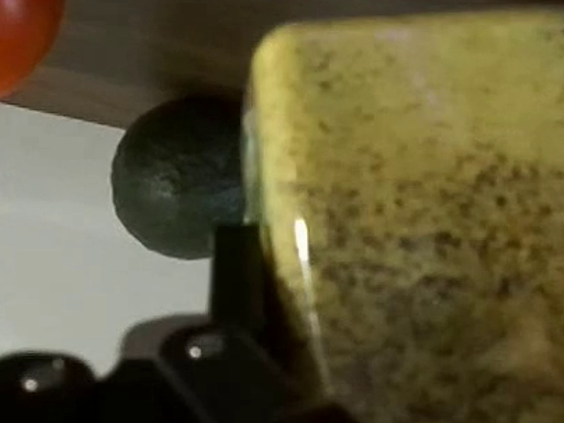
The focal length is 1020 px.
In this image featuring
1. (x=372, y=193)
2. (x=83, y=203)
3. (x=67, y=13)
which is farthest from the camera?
(x=83, y=203)

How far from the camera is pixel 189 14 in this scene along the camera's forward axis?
0.34m

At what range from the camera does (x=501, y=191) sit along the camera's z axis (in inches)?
5.68

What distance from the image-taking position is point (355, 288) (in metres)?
0.14

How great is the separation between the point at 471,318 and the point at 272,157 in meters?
0.04

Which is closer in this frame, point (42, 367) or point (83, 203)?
point (42, 367)

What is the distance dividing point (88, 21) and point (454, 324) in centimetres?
25.9

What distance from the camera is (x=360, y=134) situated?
0.15m

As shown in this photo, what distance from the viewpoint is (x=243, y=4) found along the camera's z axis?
32.2cm

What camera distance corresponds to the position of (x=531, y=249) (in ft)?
0.46

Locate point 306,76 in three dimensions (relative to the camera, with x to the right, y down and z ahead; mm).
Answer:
(4, -20, 153)

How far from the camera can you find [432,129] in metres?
0.15

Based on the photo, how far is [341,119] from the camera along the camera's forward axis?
0.15m

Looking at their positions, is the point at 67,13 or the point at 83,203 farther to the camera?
the point at 83,203

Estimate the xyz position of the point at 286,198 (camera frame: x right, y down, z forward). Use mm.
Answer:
(1, -2, 145)

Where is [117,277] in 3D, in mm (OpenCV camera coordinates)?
(-96, 38, 597)

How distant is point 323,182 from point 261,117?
0.02 m

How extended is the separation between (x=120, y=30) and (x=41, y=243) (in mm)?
258

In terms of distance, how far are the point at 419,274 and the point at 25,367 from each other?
2.11 inches

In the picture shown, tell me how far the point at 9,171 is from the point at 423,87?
0.48 meters

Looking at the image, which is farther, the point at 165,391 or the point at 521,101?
the point at 521,101

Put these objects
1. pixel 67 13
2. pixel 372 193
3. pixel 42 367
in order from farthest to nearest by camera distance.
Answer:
pixel 67 13
pixel 372 193
pixel 42 367

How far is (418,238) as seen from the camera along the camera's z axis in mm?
141
